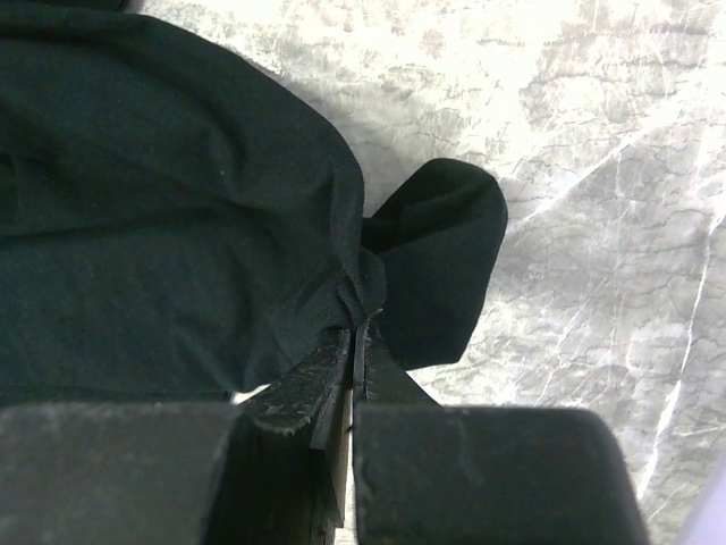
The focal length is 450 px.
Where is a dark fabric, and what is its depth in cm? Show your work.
Location: (183, 256)
Endpoints: (252, 67), (252, 387)
Apparent size = 387 − 67 = 320 px
Physical size ≈ 15.7 cm
Depth = focal length × physical size ÷ apparent size = 450 × 15.7 ÷ 320 = 22.1 cm
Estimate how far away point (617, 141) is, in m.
0.198
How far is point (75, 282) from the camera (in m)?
0.219
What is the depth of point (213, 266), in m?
0.216
